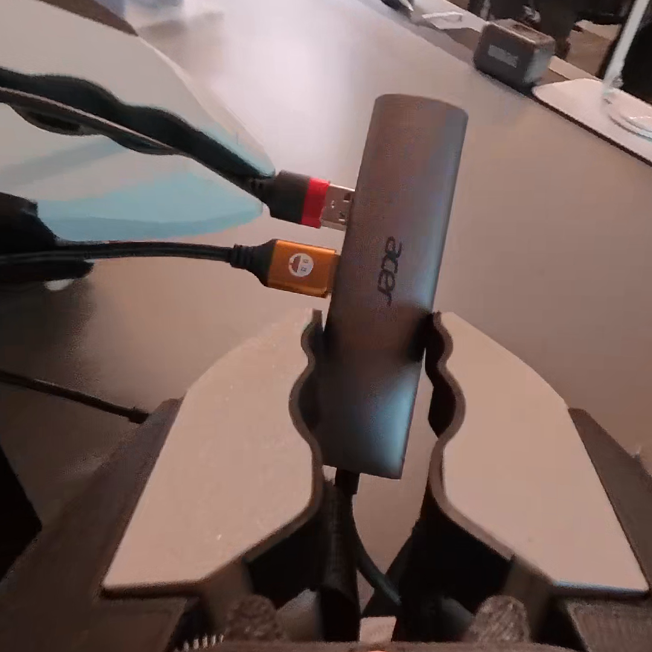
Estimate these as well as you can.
Question: Depth of the surface at column 38, row 584 from the viewer?
Answer: About 65 mm

Question: Estimate the distance from the camera to the surface at column 109, row 220.
Answer: About 138 mm

Question: What is the Euclidean distance between the surface at column 38, row 584 and the surface at column 606, row 385?
Answer: About 263 mm

Question: Depth of the surface at column 600, row 134 from the viewer?
Answer: About 498 mm

Question: I need to know which of the surface at column 153, row 407 and the surface at column 160, row 262 is farther from the camera.
Answer: The surface at column 160, row 262

Question: Looking from the camera, how much further away is the surface at column 606, row 385 than the surface at column 284, row 282?
Answer: About 106 mm

Question: Find the distance between the surface at column 600, row 134 and the surface at column 153, row 407.
Answer: About 522 mm

